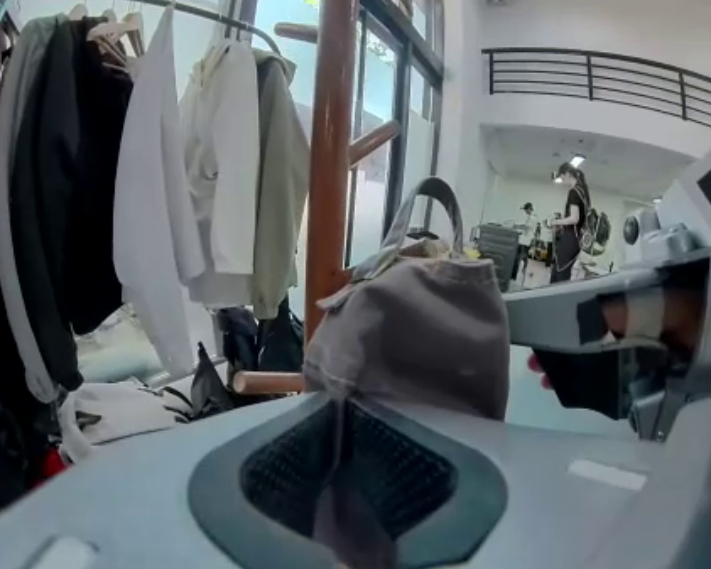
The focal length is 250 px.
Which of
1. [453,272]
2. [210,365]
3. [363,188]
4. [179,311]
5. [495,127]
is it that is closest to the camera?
[453,272]

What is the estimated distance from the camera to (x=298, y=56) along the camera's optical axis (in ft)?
3.480

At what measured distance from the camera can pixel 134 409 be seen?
57.2 centimetres

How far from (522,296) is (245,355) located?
2.943 ft

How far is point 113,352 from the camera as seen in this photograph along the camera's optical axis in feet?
3.179

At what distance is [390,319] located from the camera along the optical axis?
10.8cm

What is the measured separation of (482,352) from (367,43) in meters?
2.211

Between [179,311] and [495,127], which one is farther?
[495,127]

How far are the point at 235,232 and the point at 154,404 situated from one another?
0.662 m

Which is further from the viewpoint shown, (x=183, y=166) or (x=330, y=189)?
(x=183, y=166)

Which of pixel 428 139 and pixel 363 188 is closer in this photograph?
pixel 363 188

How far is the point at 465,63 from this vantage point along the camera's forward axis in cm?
230.1

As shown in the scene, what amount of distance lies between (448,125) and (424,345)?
321.0cm

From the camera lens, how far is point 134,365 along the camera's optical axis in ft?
3.180

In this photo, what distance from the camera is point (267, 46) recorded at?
0.616 meters

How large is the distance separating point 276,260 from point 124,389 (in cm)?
70.1

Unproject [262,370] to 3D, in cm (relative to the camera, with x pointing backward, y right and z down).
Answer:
(-80.1, -30.8, 29.3)

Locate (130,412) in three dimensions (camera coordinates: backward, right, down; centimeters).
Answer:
(-55.0, -65.2, 39.1)

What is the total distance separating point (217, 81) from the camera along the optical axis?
44.7 cm

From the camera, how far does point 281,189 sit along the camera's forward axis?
52.6cm

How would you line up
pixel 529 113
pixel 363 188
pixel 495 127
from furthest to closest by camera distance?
pixel 495 127 > pixel 529 113 > pixel 363 188

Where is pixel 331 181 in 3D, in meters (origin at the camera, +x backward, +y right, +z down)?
(-0.188, -0.018, -0.080)

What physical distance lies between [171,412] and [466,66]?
398.9 centimetres
